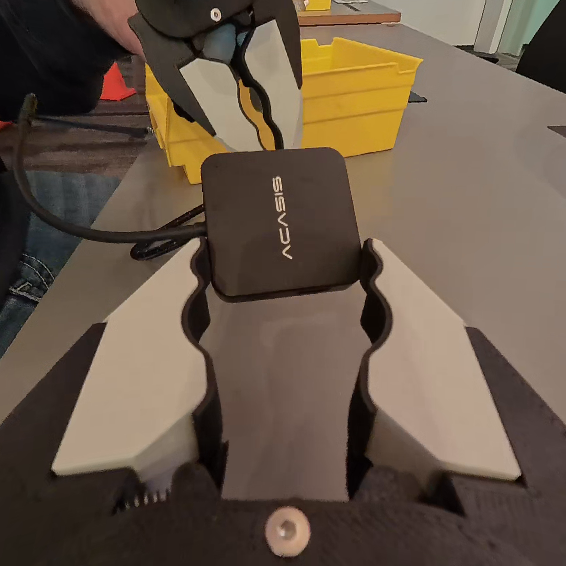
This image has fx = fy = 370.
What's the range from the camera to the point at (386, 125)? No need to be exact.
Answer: About 0.45 metres
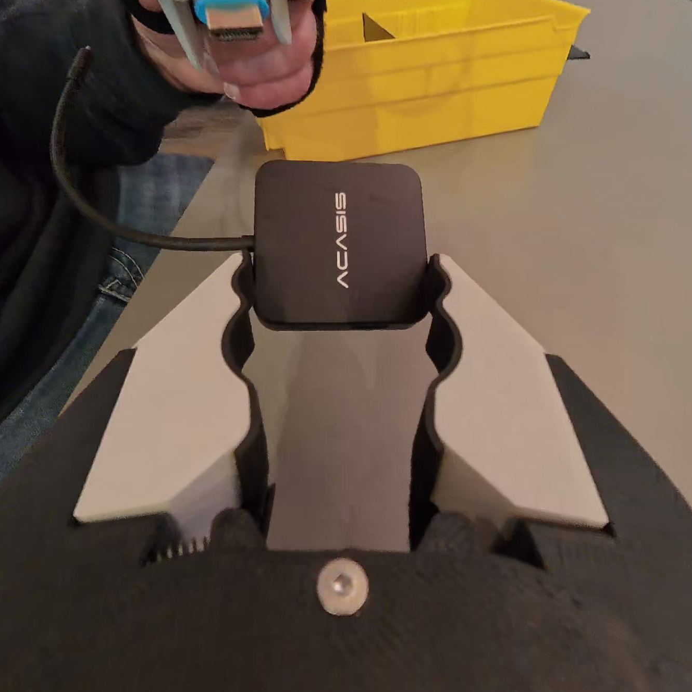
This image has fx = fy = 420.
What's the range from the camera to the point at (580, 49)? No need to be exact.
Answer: About 0.57 metres
